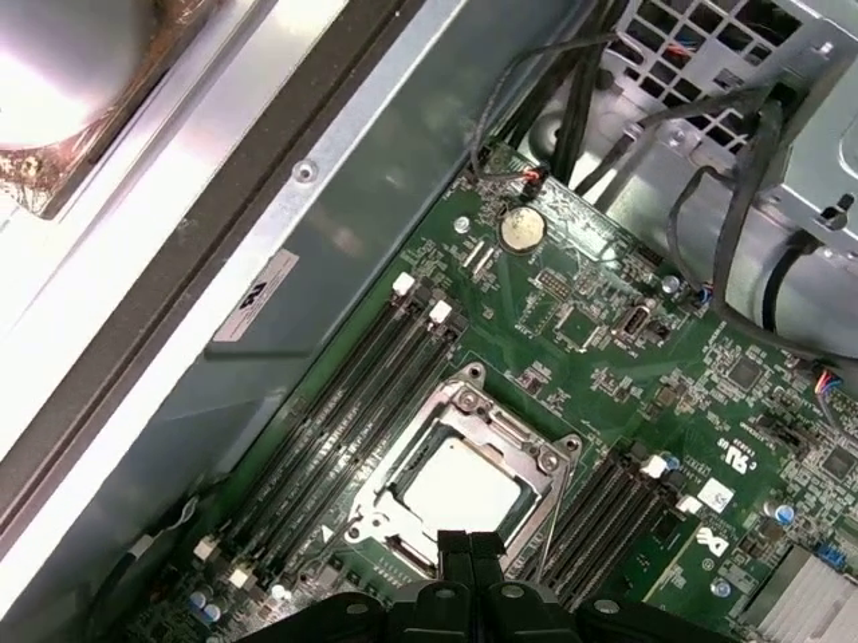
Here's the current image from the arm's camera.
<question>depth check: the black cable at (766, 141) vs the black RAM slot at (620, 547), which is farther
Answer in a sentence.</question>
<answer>I'd go with the black RAM slot.</answer>
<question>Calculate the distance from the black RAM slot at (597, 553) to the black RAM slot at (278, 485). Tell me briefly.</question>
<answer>15.0 centimetres or so.</answer>
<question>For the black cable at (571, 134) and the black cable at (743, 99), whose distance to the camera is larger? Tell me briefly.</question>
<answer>Probably the black cable at (571, 134).</answer>
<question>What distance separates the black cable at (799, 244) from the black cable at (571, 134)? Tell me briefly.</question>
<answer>Best guess: 12.1 centimetres.</answer>
